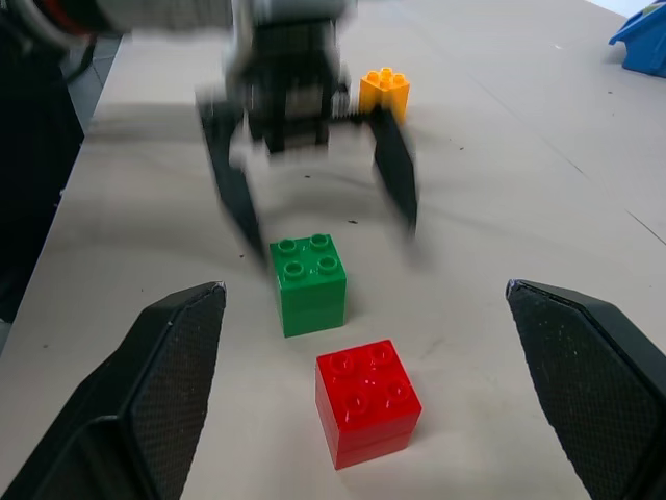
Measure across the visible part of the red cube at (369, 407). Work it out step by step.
Physical span ≈ 4.3 cm
Endpoints: (352, 348), (383, 455)
Apparent span = sqrt((383 - 352)^2 + (455 - 348)^2) = 111 px
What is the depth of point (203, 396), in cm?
8.4
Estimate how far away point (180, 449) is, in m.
0.072
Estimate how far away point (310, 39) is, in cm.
18.0
